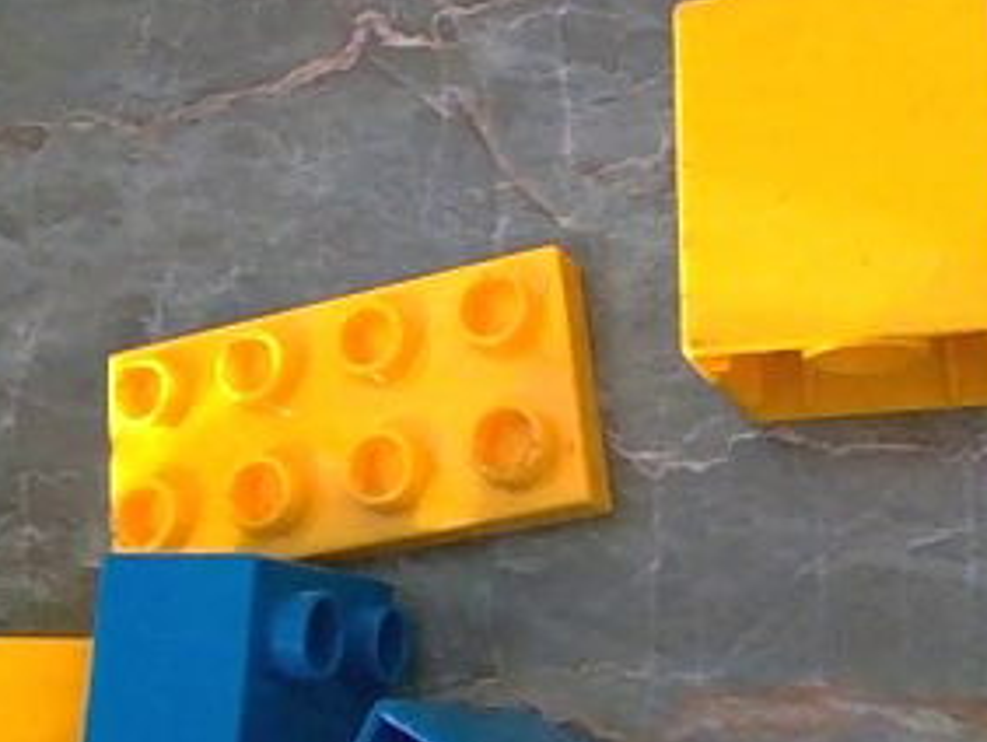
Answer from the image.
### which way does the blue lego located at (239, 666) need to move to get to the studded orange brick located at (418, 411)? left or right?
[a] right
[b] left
[a]

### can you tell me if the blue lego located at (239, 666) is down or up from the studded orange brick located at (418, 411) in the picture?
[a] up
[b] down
[b]

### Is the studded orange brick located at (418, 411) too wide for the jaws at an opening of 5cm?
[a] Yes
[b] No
[b]

